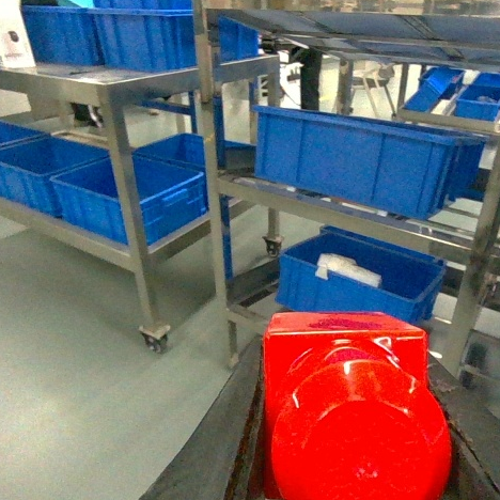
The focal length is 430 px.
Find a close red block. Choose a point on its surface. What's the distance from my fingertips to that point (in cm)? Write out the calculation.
Where the fingertips would meet: at (332, 352), depth ≈ 10.1 cm
Close red block: at (353, 416), depth ≈ 6.3 cm
Ahead = object depth − fingertip depth = 6.3 − 10.1 = -3.8 cm
Right of the fingertips ≈ 0.0 cm
Down from the fingertips ≈ 0.1 cm
Straight-line distance = √(ahead² + right² + down²) = √((-3.8)² + 0.0² + 0.1²) = 3.8 cm
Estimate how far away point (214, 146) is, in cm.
104.6
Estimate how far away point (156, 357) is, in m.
1.484
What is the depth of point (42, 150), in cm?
186.5
